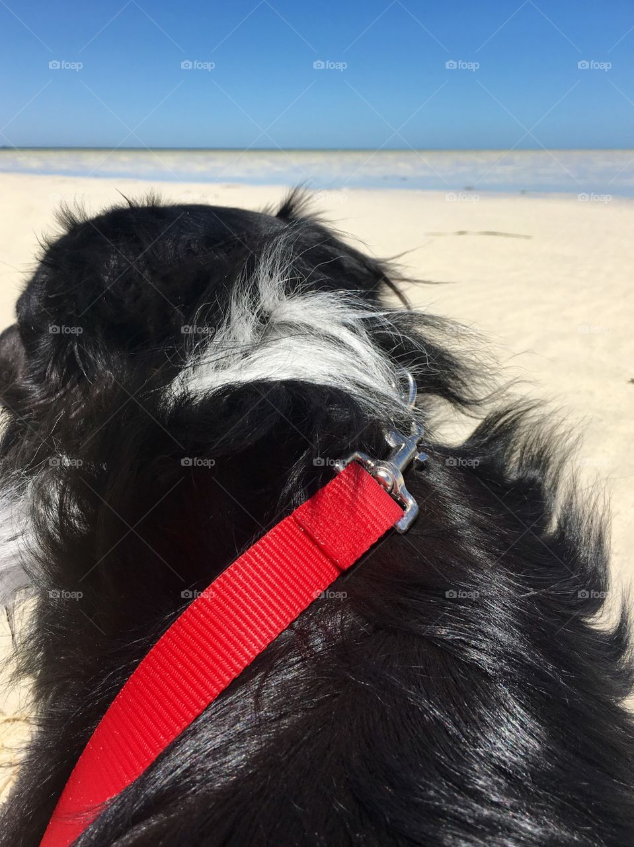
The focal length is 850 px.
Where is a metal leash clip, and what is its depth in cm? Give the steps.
Position in the image: (395, 462)
Endpoints: (395, 529), (407, 371)
Apparent size = √((407 - 395)² + (529 - 371)²) = 158 px
Real size ≈ 5.3 cm
Depth = focal length · real size / apparent size = 850 · 5.3 / 158 = 28.5 cm
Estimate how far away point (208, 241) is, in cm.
37.8
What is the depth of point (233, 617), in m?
0.26
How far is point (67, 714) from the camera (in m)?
0.29
